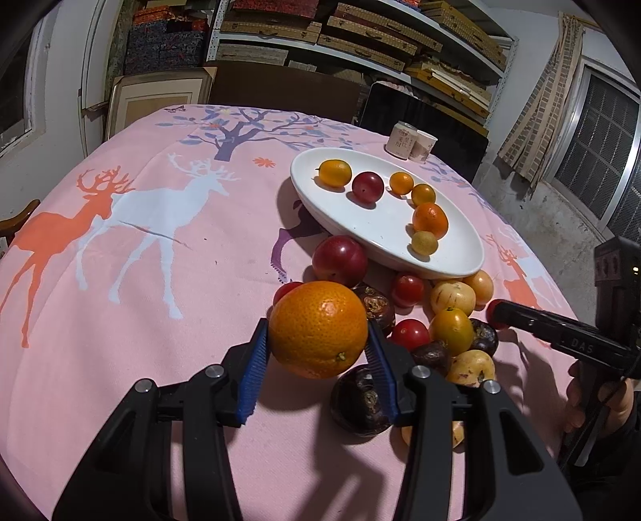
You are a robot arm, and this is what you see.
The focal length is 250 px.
[INFO] distance the desk located at (120, 305) to pixel (321, 472) (cm): 16
[INFO] distance pixel (437, 289) to pixel (375, 347) (cm): 13
[INFO] distance pixel (216, 171) to pixel (119, 378) (cm): 26
[INFO] distance pixel (224, 81) to pixel (264, 225) (cm): 129
[INFO] camera-nearest of pixel (224, 81) and the desk located at (120, 305): desk located at (120, 305)
[INFO] foreground pick, pixel (321, 472) vs pixel (216, 171): pixel (321, 472)
[INFO] pixel (264, 225) vs pixel (437, 289) depth delta (cm): 3
[INFO] depth of pixel (119, 378) (cm): 9
